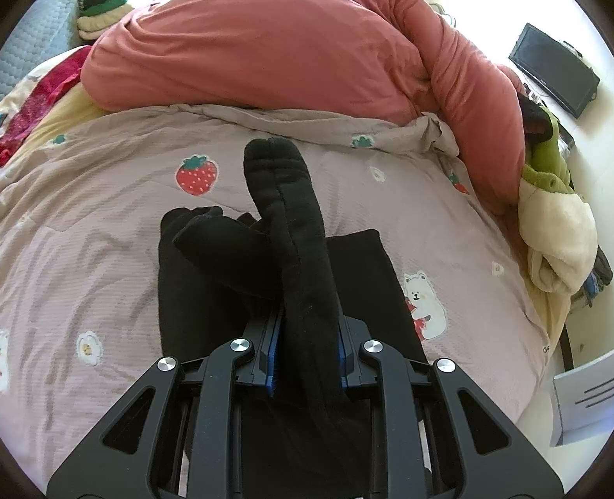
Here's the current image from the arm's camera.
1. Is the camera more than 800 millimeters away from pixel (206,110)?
No
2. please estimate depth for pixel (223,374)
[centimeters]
6.3 centimeters
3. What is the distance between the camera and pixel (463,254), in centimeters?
32.4 centimeters
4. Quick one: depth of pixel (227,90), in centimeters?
29.9 centimeters
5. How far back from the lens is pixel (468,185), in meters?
0.429 meters
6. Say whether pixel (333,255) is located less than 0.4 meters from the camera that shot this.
Yes
